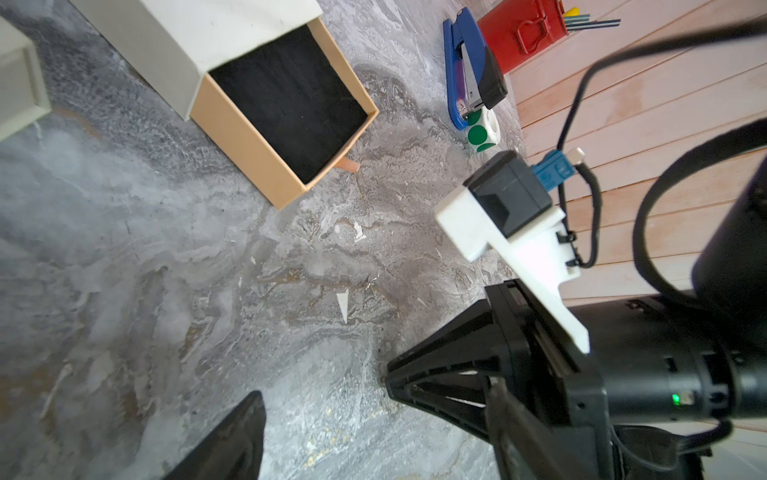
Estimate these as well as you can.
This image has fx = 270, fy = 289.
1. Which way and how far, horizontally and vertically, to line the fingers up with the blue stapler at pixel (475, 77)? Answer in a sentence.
To line the gripper up with the blue stapler at pixel (475, 77), it should move 120 mm right and 111 mm up.
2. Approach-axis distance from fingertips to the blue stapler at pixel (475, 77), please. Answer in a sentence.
Moving straight along its axis, the tool tip reaches the level of the blue stapler at pixel (475, 77) after 311 mm.
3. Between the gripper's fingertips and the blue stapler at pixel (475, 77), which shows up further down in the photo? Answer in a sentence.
The gripper's fingertips are further down in the photo.
